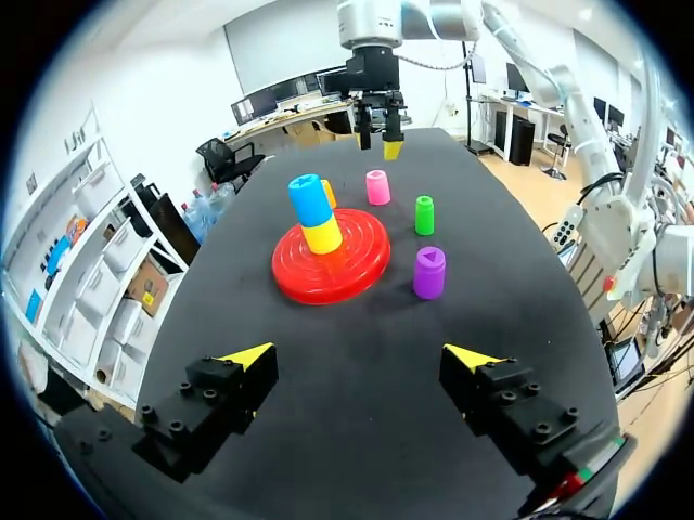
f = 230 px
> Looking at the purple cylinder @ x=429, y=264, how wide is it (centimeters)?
About 3.2 cm
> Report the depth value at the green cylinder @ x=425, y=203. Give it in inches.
About 11.4 in
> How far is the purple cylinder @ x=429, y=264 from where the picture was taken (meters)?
About 0.219 m
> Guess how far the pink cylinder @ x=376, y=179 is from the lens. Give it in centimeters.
About 36.9 cm
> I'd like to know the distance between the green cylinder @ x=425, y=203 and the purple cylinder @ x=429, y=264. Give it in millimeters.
About 110 mm
